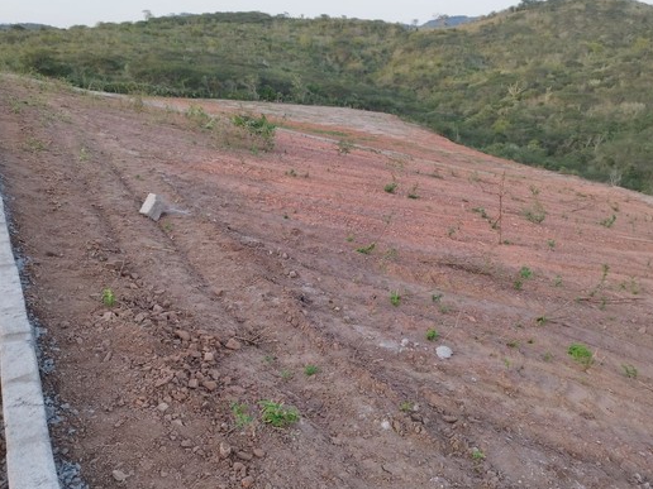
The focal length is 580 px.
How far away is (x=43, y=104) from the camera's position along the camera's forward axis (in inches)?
430

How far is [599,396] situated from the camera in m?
3.79

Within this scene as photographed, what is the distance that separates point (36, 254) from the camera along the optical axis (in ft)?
13.6

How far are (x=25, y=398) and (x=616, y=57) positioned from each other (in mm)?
36800

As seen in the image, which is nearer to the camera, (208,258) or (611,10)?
(208,258)

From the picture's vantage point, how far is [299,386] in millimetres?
3255

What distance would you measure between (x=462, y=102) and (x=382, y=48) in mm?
19386

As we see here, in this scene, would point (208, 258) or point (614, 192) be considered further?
point (614, 192)

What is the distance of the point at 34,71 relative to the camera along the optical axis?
792 inches

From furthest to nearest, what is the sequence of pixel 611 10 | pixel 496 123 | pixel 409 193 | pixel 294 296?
pixel 611 10, pixel 496 123, pixel 409 193, pixel 294 296

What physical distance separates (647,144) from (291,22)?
1655 inches

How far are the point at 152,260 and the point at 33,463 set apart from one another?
2.32m

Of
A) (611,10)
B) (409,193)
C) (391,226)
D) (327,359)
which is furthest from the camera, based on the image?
(611,10)

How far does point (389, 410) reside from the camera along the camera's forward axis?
10.3ft

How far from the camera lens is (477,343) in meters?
4.17

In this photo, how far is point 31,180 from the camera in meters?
5.90

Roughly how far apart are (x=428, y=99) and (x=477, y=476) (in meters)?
31.5

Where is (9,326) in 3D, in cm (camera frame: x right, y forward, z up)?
(-164, 306, -42)

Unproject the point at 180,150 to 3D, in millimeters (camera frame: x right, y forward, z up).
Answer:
(-2204, 8818, 1417)

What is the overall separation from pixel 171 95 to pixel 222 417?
20896mm

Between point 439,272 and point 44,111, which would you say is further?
point 44,111

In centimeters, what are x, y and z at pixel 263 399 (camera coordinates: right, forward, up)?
(-32, 303, -81)

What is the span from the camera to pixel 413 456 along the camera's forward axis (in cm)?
284
